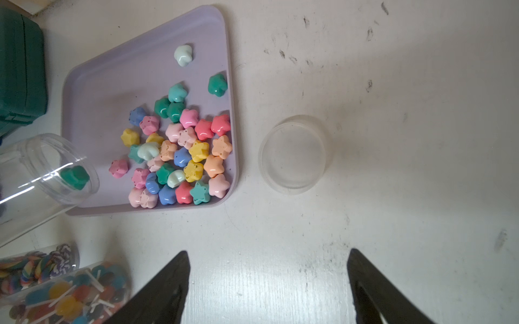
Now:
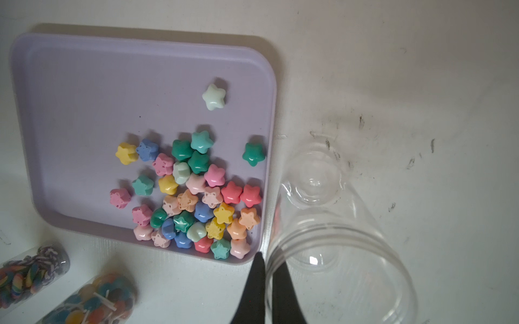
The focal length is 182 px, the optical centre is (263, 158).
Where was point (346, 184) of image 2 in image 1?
[311, 81]
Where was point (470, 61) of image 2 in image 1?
out of view
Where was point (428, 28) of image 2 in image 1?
out of view
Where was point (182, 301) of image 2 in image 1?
hidden
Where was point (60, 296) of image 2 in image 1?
hidden
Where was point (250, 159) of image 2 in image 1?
[216, 91]
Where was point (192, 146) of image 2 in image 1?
[170, 99]
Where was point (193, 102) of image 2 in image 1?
[171, 69]
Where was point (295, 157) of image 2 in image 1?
[256, 77]
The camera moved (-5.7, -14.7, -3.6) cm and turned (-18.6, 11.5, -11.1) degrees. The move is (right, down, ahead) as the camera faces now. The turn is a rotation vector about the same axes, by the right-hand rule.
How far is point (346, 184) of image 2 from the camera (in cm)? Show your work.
In image 1: (311, 81)
Lens distortion: small
Without the rotation = (311, 81) rotated by (18.6, -11.5, 11.1) degrees = (302, 13)
Disparity in y = 13 - 184 = -171 px
Pixels from centre = 13 - 158 = -145 px
Depth = (focal length * move down - pixels from centre * move ahead) / disparity = (182 * (-14.7) - (-145) * (-3.6)) / (-171) = (-2675.4 - 522) / (-171) = -3197.4 / (-171) = 18.7 cm
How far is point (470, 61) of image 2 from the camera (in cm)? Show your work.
In image 1: out of view, so can't triangulate
Depth by eye ≈ 16.2 cm
